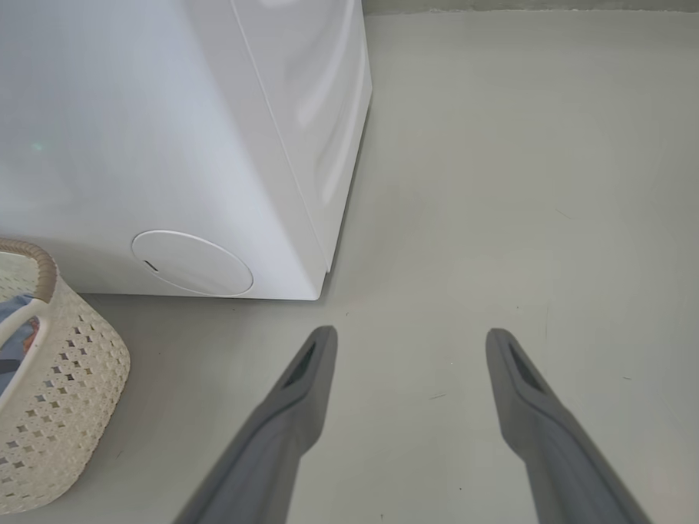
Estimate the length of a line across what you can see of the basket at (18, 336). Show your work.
True span ≈ 22.0 cm
Edge pixels: (18, 241), (18, 511)
Span in pixels = 511 - 241 = 270 px
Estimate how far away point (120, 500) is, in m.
0.319
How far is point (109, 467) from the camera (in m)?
0.336
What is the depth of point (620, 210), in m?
0.442
